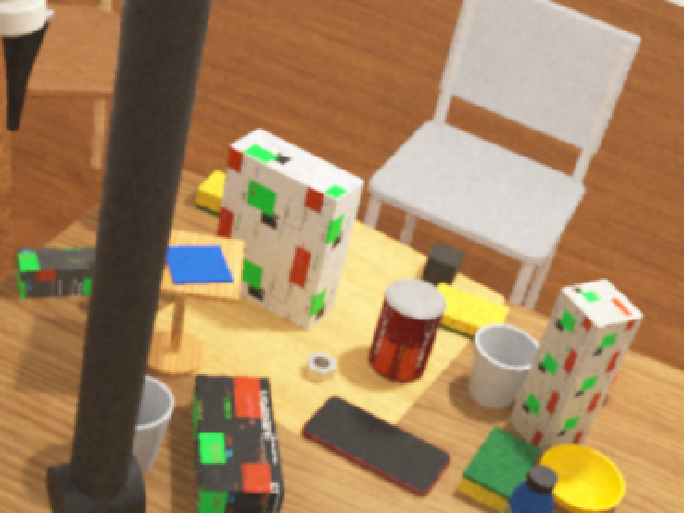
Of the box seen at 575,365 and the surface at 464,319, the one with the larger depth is the surface at 464,319.
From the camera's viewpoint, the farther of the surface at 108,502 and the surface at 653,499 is the surface at 653,499.
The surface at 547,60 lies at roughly 256.4 cm from the camera.
